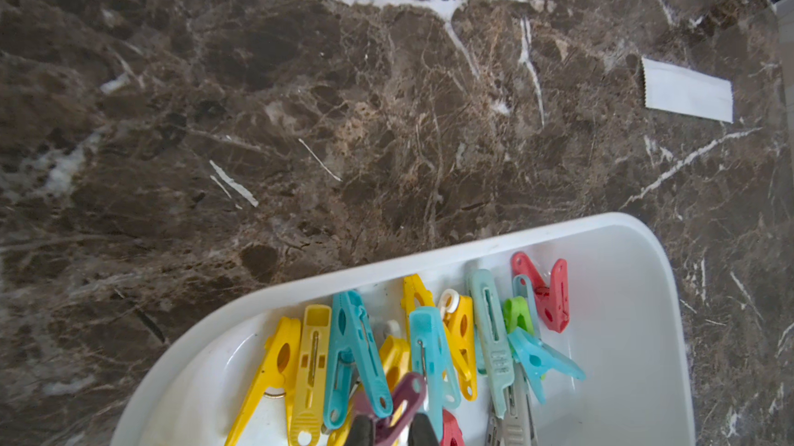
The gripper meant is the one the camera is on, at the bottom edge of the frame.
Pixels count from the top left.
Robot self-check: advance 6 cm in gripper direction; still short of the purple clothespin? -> no
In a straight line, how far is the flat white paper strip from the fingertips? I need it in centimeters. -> 39.7
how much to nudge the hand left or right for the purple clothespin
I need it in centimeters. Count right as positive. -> +0.7
